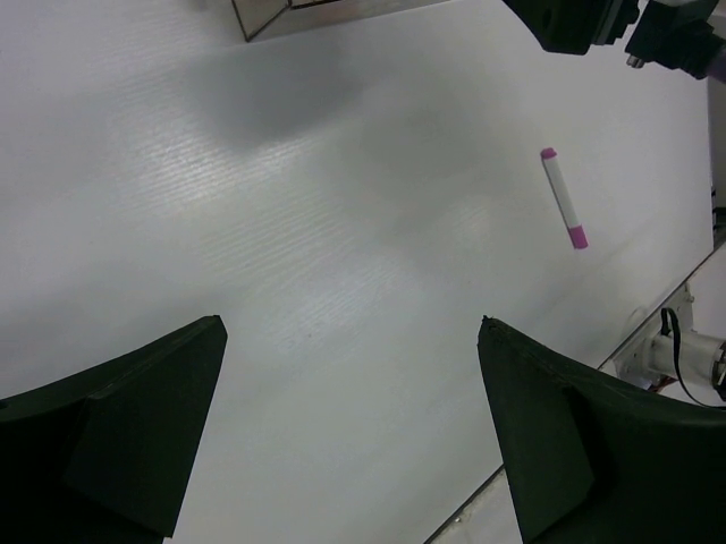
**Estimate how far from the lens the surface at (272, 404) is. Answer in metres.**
roughly 0.312 m

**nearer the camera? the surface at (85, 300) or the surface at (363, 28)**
the surface at (85, 300)

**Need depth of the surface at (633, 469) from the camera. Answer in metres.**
roughly 0.063 m

